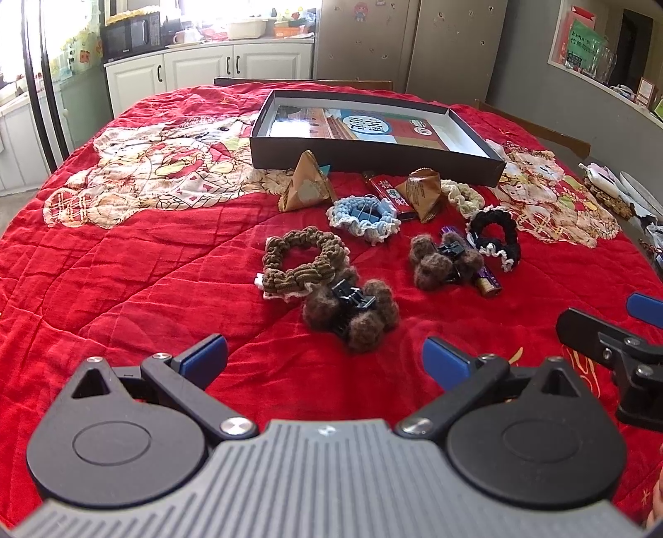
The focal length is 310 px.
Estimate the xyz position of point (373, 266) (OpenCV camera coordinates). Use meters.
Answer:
(0.037, 0.003, 0.245)

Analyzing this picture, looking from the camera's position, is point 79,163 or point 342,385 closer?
point 342,385

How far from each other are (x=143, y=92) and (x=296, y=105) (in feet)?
5.661

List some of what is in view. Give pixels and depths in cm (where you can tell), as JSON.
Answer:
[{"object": "brown scrunchie", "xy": [305, 262]}, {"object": "red quilt", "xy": [124, 269], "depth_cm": 21.9}, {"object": "blue scrunchie", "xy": [365, 215], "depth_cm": 27.8}, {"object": "shallow black box", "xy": [477, 164], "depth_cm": 34.0}, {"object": "black scrunchie", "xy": [495, 236]}]

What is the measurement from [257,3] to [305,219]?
2.098 meters

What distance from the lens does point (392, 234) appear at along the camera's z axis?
0.274 m

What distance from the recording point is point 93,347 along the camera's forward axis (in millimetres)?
165

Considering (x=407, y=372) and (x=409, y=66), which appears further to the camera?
(x=409, y=66)

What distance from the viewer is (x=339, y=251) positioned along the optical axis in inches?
8.24

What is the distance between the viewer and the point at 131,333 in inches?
7.06

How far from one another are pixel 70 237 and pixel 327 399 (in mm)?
298

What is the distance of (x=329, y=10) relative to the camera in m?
1.031

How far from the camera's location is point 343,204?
0.932ft

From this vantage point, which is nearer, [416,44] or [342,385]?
[342,385]

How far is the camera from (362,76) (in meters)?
1.279

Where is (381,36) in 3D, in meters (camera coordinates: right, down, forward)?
(0.247, -1.049, 1.132)

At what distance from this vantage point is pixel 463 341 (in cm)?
19.7

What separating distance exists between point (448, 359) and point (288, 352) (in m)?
0.106
